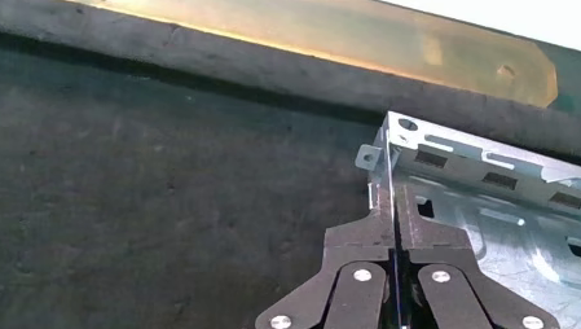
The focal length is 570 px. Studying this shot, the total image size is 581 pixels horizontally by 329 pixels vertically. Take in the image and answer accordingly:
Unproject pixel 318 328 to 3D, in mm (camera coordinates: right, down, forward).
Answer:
(5, 30, 101)

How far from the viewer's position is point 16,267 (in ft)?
0.596

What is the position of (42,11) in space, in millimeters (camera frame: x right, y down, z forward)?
(-88, -55, 216)

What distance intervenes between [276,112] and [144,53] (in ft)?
0.171

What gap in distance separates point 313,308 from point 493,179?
0.111 meters

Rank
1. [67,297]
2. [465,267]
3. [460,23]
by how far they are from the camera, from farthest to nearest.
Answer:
[460,23] > [67,297] > [465,267]

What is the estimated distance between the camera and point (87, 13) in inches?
8.62

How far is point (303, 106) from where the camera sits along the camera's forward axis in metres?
0.224

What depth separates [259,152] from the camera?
0.212 metres

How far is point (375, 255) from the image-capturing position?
0.411 ft

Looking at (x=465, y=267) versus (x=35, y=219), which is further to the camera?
(x=35, y=219)

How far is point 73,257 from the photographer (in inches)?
7.29

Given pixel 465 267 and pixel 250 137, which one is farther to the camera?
pixel 250 137

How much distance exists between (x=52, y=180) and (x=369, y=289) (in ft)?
0.423

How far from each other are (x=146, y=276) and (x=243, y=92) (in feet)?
0.255

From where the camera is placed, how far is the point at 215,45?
224mm

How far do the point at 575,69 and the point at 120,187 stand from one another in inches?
8.53

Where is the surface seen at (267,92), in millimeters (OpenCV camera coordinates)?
(-8, -27, 222)

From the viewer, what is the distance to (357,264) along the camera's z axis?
11.9cm

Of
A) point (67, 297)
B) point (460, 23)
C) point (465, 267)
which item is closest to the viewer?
point (465, 267)

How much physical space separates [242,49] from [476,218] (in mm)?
110

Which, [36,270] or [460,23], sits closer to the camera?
[36,270]

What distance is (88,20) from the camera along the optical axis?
0.715 ft
